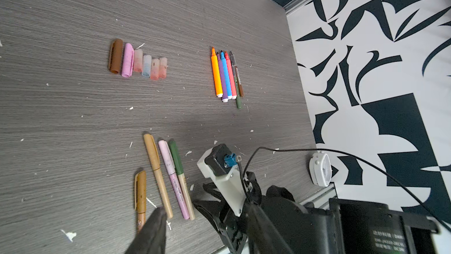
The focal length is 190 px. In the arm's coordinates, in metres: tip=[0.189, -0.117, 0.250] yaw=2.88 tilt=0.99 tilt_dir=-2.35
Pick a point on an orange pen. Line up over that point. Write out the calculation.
Orange pen: at (213, 53)
Where the gripper would land: (100, 196)
Gap right in the image ≈ 0.204 m
Gap up in the image ≈ 0.301 m
Image right, in the arm's axes = (cos(yaw), sin(yaw)) = (cos(2.88), sin(2.88)) = (-0.966, 0.259)
Image up, in the arm's axes = (-sin(yaw), cos(yaw)) = (-0.259, -0.966)
Move = gap right · image right + gap up · image up = 0.204 · (-0.966, 0.259) + 0.301 · (-0.259, -0.966) = (-0.275, -0.238) m
New position = tip + move = (0.189, -0.117) + (-0.275, -0.238) = (-0.086, -0.355) m
Length of the move = √((-0.275)² + (-0.238)²) = 0.364 m
Lined up already (within 0.02 m)? 0.364 ≥ 0.02, so no
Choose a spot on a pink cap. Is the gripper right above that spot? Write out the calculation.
Pink cap: at (128, 50)
Where the gripper would land: (100, 196)
Gap right in the image ≈ 0.005 m
Gap up in the image ≈ 0.224 m
Image right, in the arm's axes = (cos(yaw), sin(yaw)) = (cos(2.88), sin(2.88)) = (-0.966, 0.259)
Image up, in the arm's axes = (-sin(yaw), cos(yaw)) = (-0.259, -0.966)
Move = gap right · image right + gap up · image up = 0.005 · (-0.966, 0.259) + 0.224 · (-0.259, -0.966) = (-0.063, -0.215) m
New position = tip + move = (0.189, -0.117) + (-0.063, -0.215) = (0.126, -0.332) m
Length of the move = √((-0.063)² + (-0.215)²) = 0.224 m
Lined up (within 0.02 m)? 0.224 ≥ 0.02, so no
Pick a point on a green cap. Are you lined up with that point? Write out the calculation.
Green cap: at (173, 145)
Where the gripper would land: (100, 196)
Gap right in the image ≈ 0.105 m
Gap up in the image ≈ 0.078 m
Image right, in the arm's axes = (cos(yaw), sin(yaw)) = (cos(2.88), sin(2.88)) = (-0.966, 0.259)
Image up, in the arm's axes = (-sin(yaw), cos(yaw)) = (-0.259, -0.966)
Move = gap right · image right + gap up · image up = 0.105 · (-0.966, 0.259) + 0.078 · (-0.259, -0.966) = (-0.122, -0.048) m
New position = tip + move = (0.189, -0.117) + (-0.122, -0.048) = (0.067, -0.165) m
Length of the move = √((-0.122)² + (-0.048)²) = 0.131 m
Lined up (within 0.02 m)? 0.131 ≥ 0.02, so no
